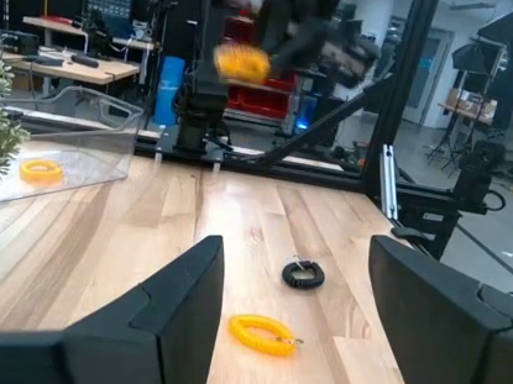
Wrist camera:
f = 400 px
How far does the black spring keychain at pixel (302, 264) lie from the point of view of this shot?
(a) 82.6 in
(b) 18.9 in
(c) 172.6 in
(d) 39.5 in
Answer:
(b)
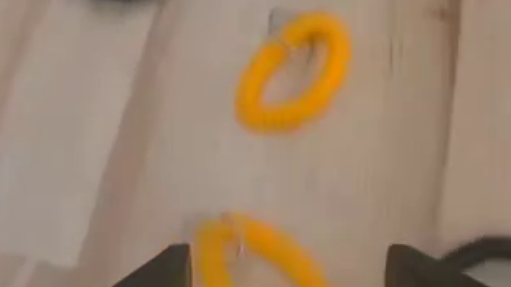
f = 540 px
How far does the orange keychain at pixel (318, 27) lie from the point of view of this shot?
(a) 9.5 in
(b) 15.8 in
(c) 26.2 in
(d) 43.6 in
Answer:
(a)
